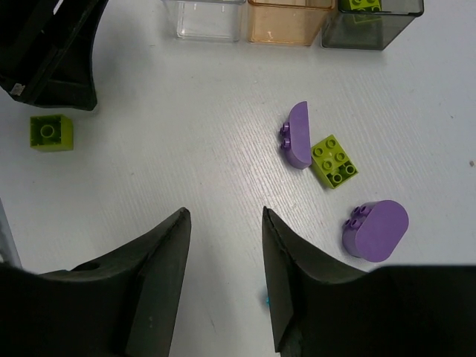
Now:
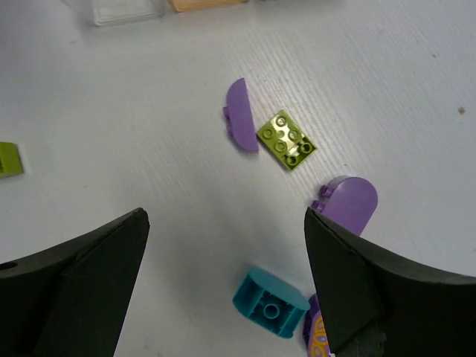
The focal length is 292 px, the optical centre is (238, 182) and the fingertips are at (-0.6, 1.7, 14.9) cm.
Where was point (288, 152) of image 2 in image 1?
[333, 171]
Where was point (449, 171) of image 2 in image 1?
[461, 212]
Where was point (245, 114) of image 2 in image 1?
[303, 131]
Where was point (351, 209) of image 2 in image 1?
[385, 228]
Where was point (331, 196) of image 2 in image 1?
[368, 215]
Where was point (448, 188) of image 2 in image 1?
[460, 226]
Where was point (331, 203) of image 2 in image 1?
[367, 221]
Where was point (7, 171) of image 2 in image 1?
[63, 144]
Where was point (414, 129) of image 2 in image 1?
[434, 171]
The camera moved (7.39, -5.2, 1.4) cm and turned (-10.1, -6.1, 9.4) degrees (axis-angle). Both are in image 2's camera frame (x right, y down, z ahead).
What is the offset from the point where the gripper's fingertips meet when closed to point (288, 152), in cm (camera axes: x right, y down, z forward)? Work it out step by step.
Same point in image 1: (333, 171)
Lens distortion: small
Without the rotation = (333, 171) rotated by (10.1, 6.1, -9.4) degrees = (364, 98)
Shift in x = 364 − 288 = 76 px
Pixels from centre = 364 − 238 = 126 px
Depth = (focal length × move right − pixels from centre × move ahead) / shift = (292 × 7.39 − 126 × 1.4) / 76 = (2157.88 − 176.4) / 76 = 1981.48 / 76 = 26.1 cm
Right of the camera = (x − centre x) × depth / focal length = (288 − 238) × 26.1 / 292 = 4.5 cm
Down from the camera = (y − centre y) × depth / focal length = (152 − 182) × 26.1 / 292 = -2.7 cm
Offset = (right, down, depth) − fingertips = (4.5, -2.7, 26.1) − (-0.6, 1.7, 14.9) = (5.1, -4.4, 11.2) cm
Between the fingers? no
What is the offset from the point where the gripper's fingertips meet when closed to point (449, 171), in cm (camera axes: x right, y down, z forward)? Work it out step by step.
Same point in image 1: (461, 212)
Lens distortion: small
Without the rotation = (461, 212) rotated by (10.1, 6.1, -9.4) degrees = (515, 117)
Shift in x = 515 − 449 = 66 px
Pixels from centre = 515 − 238 = 277 px
Depth = (focal length × move right − pixels from centre × move ahead) / shift = (292 × 7.39 − 277 × 1.4) / 66 = (2157.88 − 387.8) / 66 = 1770.08 / 66 = 26.8 cm
Right of the camera ≈ 19.7 cm
Down from the camera ≈ -1.1 cm
Offset = (right, down, depth) − fingertips = (19.7, -1.1, 26.8) − (-0.6, 1.7, 14.9) = (20.3, -2.8, 11.9) cm
Between the fingers? no
